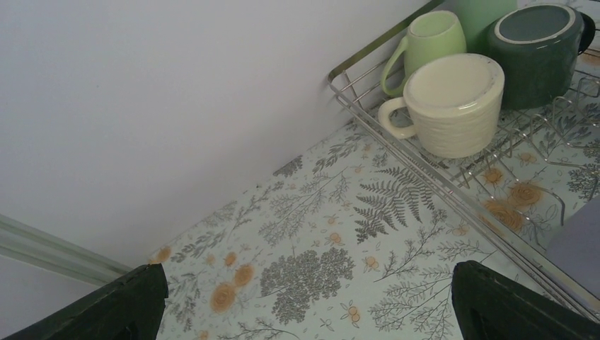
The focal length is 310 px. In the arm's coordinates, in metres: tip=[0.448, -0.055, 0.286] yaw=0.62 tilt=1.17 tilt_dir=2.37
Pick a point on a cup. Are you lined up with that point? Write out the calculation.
Cup: pixel (431, 40)
Spot straight below the gripper: below the picture
Offset right in the picture ~ 0.107 m
Offset up in the picture ~ 0.323 m
Picture right, in the arm's axes = (cos(yaw), sin(yaw)) = (cos(0.62), sin(0.62)) = (0.814, 0.581)
Picture up, in the arm's axes = (-sin(yaw), cos(yaw)) = (-0.581, 0.814)
Move = offset right * picture right + offset up * picture up = 0.107 * (0.814, 0.581) + 0.323 * (-0.581, 0.814) = (-0.101, 0.325) m
New position = tip + move = (0.448, -0.055) + (-0.101, 0.325) = (0.347, 0.270) m
Length of the move = sqrt((-0.101)**2 + 0.325**2) = 0.340 m
Lined up (within 0.02 m)? 0.340 >= 0.02, so no
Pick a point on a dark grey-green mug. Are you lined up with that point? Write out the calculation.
Dark grey-green mug: pixel (536, 42)
Spot straight below the gripper: below the picture
Offset right in the picture ~ 0.197 m
Offset up in the picture ~ 0.270 m
Picture right, in the arm's axes = (cos(yaw), sin(yaw)) = (cos(0.62), sin(0.62)) = (0.814, 0.581)
Picture up, in the arm's axes = (-sin(yaw), cos(yaw)) = (-0.581, 0.814)
Move = offset right * picture right + offset up * picture up = 0.197 * (0.814, 0.581) + 0.270 * (-0.581, 0.814) = (0.003, 0.334) m
New position = tip + move = (0.448, -0.055) + (0.003, 0.334) = (0.451, 0.279) m
Length of the move = sqrt(0.003**2 + 0.334**2) = 0.334 m
Lined up (within 0.02 m)? 0.334 >= 0.02, so no
